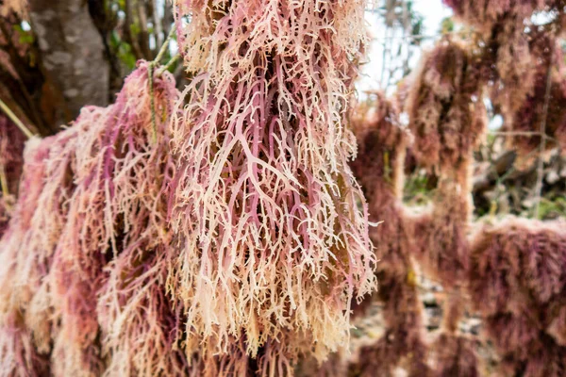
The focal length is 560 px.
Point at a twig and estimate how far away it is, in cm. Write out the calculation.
Pixel: (542, 139)
Edge pixels: (535, 218), (552, 48)
Size in the image = √((552 − 535)² + (218 − 48)²) = 171 px
Real size ≈ 40.0 cm
Depth = focal length × real size ÷ size in the image = 560 × 40.0 ÷ 171 = 131.0 cm
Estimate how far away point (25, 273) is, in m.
0.855
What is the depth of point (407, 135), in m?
1.161
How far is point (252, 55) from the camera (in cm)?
62.6
